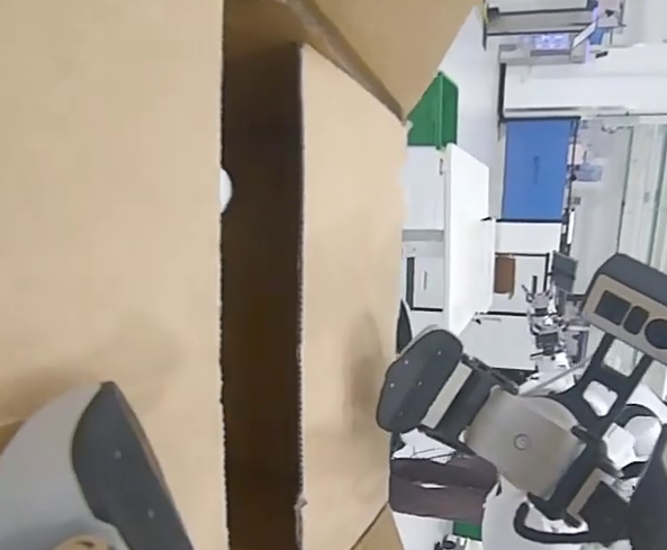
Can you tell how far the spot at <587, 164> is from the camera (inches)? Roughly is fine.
245 inches

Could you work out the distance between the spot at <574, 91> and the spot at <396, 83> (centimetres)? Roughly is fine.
608 centimetres

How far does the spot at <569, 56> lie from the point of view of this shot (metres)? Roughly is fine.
5.63 metres

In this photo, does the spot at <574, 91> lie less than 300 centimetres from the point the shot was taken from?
no

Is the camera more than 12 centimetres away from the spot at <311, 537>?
yes

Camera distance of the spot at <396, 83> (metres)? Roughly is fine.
0.28 metres

